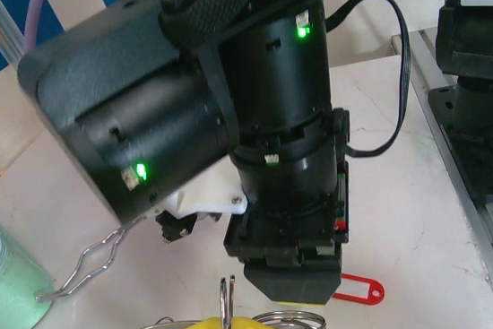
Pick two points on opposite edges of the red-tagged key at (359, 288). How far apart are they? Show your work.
True size ≈ 2.2 cm
Opposite edges: (357, 302), (362, 277)
Size in the image = √((362 - 357)² + (302 - 277)²) = 25 px
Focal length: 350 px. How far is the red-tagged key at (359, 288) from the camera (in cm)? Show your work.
Distance from the camera = focal length × true size / size in the image = 350 × 2.2 / 25 = 30.8 cm
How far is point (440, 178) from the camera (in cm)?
34.5
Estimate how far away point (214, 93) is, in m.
0.126
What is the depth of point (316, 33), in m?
0.139
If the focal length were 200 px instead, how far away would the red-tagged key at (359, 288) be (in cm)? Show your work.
Distance from the camera = focal length × true size / size in the image = 200 × 2.2 / 25 = 17.6 cm
